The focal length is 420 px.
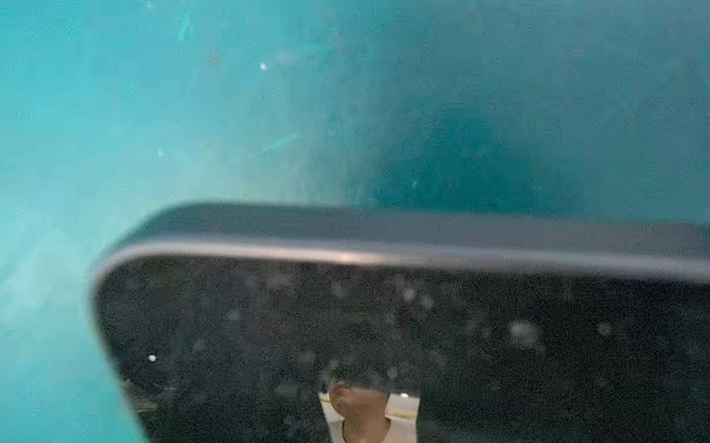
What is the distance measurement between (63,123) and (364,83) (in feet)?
0.23

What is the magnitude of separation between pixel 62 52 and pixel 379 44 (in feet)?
0.23

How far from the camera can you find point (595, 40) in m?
0.08

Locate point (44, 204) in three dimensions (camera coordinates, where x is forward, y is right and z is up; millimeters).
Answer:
(110, -70, 3)

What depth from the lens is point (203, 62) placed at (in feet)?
0.32

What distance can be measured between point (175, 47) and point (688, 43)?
10.2 cm

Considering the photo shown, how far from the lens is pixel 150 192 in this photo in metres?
0.10

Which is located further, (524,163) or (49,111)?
(49,111)

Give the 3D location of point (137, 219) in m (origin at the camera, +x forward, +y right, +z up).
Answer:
(0.105, -0.048, 0.000)

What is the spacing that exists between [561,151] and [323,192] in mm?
50

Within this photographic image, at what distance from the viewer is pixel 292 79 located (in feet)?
0.30

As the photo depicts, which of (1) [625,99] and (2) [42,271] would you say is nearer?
(1) [625,99]

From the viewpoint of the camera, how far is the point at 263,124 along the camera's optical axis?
95mm

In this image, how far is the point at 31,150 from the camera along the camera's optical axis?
0.11 m

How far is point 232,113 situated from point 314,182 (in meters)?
0.02

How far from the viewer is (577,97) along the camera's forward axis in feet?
0.26

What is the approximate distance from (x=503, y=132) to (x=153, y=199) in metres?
0.08

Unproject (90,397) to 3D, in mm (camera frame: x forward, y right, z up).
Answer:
(115, -64, -41)

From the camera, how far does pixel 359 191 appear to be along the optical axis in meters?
0.09

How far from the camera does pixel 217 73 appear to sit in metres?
0.10
